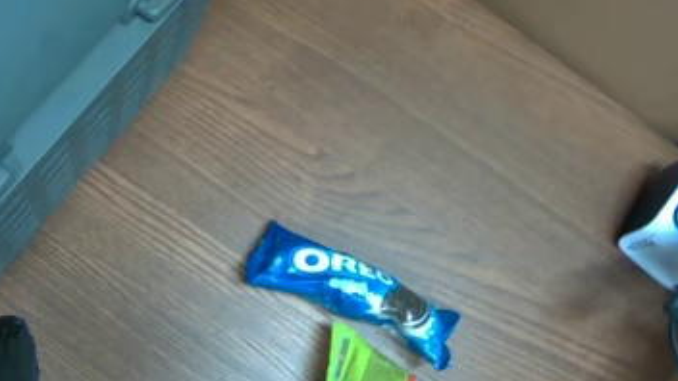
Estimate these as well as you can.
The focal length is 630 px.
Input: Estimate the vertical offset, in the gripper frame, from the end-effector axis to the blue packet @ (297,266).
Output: down 9.9 inches
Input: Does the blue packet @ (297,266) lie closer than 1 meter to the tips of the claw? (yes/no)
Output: yes
